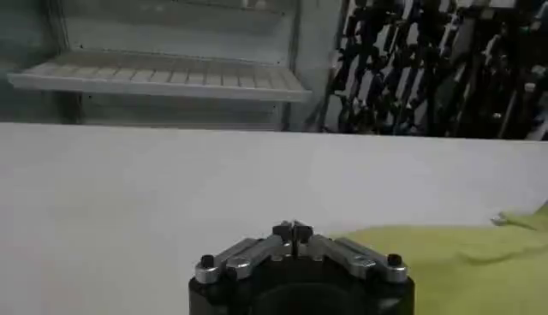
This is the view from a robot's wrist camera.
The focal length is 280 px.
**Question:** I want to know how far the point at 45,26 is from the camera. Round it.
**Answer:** 101 centimetres

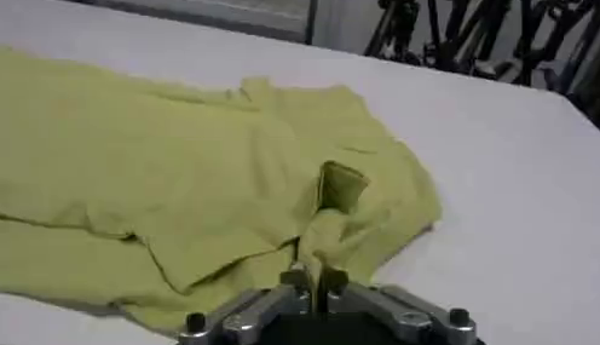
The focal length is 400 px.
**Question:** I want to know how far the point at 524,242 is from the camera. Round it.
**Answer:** 31 centimetres

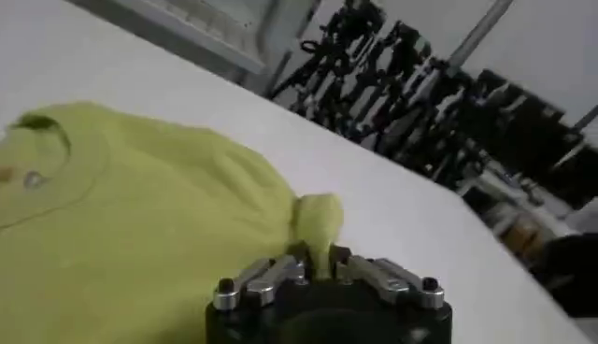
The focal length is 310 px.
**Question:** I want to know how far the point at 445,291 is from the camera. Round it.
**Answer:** 37 centimetres

